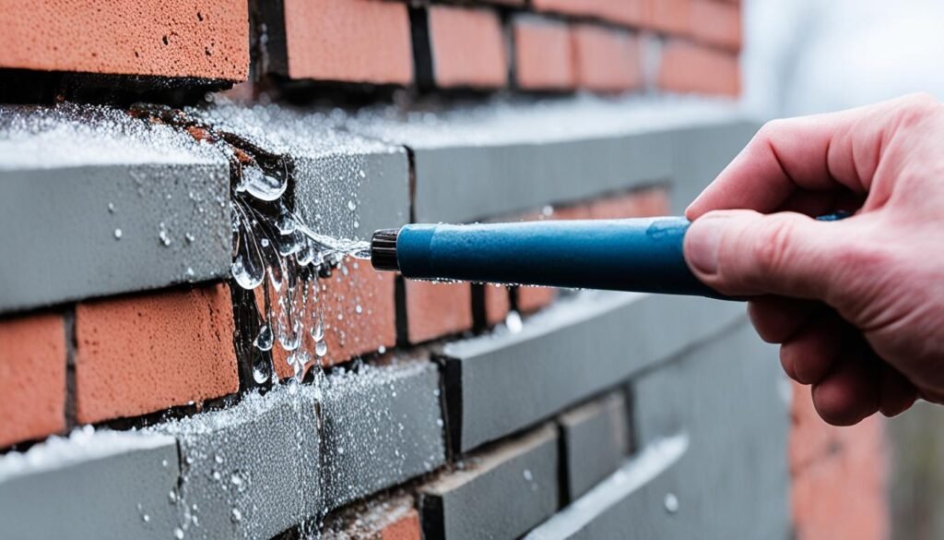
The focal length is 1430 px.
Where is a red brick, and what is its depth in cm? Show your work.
Pixel: (153, 352)
Edge pixels: (76, 377), (232, 327)
Span in the image = √((232 - 76)² + (377 - 327)²) = 164 px
True span ≈ 9.0 cm
Distance = focal length · true span / span in the image = 1430 · 9.0 / 164 = 78.5 cm
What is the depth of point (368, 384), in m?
0.92
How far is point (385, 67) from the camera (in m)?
1.02
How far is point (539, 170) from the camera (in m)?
1.13
